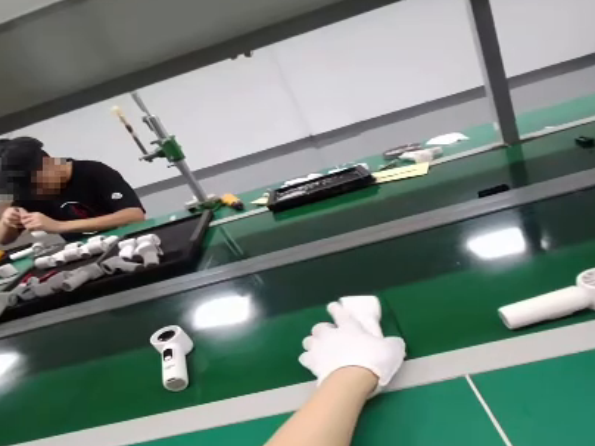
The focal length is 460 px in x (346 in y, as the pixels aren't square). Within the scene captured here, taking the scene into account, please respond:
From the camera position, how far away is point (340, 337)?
45.2 cm

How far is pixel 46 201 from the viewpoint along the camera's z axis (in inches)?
66.26

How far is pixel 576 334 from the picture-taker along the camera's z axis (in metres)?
0.406

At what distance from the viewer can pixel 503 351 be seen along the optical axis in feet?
1.354

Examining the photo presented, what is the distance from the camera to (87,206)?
1.763m

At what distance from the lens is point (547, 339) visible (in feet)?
1.344

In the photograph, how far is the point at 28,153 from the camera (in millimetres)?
1556

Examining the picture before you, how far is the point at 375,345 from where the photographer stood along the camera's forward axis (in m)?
0.426

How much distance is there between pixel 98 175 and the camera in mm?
1702
